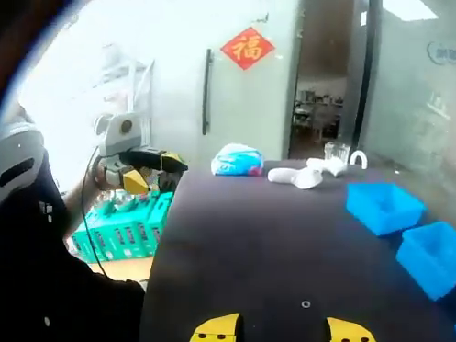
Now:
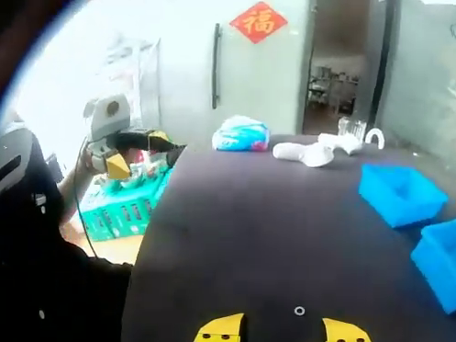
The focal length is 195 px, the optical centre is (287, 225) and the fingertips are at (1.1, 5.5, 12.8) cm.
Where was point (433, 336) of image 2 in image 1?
[424, 322]
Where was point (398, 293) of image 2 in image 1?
[387, 289]
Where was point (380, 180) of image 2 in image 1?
[364, 196]
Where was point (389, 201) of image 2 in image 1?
[373, 213]
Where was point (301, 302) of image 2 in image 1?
[305, 299]
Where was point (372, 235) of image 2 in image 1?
[361, 244]
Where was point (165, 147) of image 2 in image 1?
[176, 168]
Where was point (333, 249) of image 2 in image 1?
[328, 256]
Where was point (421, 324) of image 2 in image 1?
[411, 313]
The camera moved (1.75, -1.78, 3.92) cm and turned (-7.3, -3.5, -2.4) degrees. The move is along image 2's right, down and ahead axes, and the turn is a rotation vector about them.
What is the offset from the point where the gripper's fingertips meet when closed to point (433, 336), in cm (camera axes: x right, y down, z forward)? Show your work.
In image 1: (424, 322)
Lens distortion: too large to triangulate
Depth by eye ≈ 14.9 cm
Right of the camera ≈ 16.8 cm
Down from the camera ≈ 12.7 cm
From the fingertips = (right, down, depth) - fingertips = (16.8, 12.7, 14.9) - (1.1, 5.5, 12.8) = (15.7, 7.2, 2.1) cm
Would the fingertips close on that exact spot? no
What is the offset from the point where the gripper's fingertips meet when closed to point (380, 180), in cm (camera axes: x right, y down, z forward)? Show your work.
In image 1: (364, 196)
Lens distortion: too large to triangulate
Depth by eye ≈ 28.8 cm
Right of the camera ≈ 15.3 cm
Down from the camera ≈ -7.4 cm
From the fingertips = (right, down, depth) - fingertips = (15.3, -7.4, 28.8) - (1.1, 5.5, 12.8) = (14.2, -12.9, 16.0) cm
Would the fingertips close on that exact spot? no
